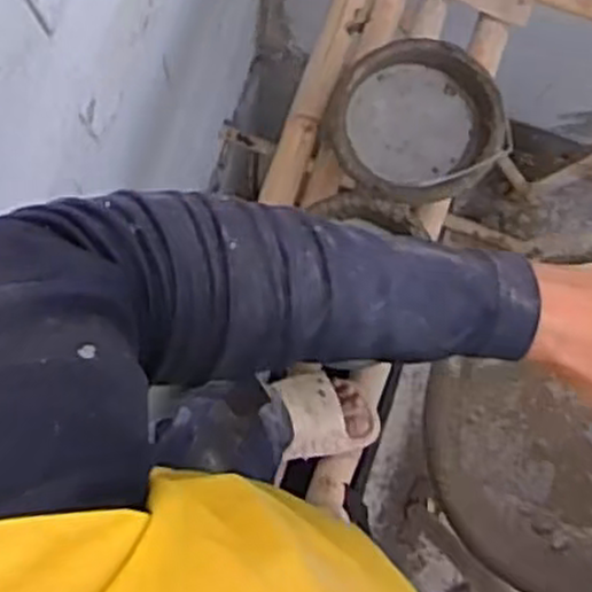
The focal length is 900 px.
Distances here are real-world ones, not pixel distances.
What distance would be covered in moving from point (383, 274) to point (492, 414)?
0.284m

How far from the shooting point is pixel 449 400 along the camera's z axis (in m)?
0.615

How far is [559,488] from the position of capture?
2.056ft

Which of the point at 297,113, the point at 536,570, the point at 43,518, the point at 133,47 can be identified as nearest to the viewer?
the point at 43,518

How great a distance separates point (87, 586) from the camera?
0.199m

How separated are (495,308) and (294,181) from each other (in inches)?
45.18

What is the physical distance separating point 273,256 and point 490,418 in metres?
0.306

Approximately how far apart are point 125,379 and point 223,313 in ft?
0.229

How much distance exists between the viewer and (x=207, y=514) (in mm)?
288

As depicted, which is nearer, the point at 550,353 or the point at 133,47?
the point at 550,353

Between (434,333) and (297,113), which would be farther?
(297,113)

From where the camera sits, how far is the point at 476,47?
1564 millimetres

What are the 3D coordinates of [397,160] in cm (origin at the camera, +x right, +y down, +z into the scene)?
(15.8, -21.2, 139.2)

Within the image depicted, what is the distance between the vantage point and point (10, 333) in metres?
0.298

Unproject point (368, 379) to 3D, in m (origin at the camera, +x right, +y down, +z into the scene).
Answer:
(0.119, 0.135, 1.462)

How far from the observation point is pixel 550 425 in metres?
0.628

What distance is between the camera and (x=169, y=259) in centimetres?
36.7

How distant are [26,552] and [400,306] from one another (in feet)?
0.720

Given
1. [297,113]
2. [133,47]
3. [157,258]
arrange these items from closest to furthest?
[157,258] → [133,47] → [297,113]

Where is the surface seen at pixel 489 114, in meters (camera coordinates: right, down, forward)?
(0.291, -0.274, 1.342)

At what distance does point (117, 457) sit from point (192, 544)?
0.036 meters

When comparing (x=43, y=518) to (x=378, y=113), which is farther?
(x=378, y=113)

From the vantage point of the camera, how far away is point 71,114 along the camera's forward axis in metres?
1.142
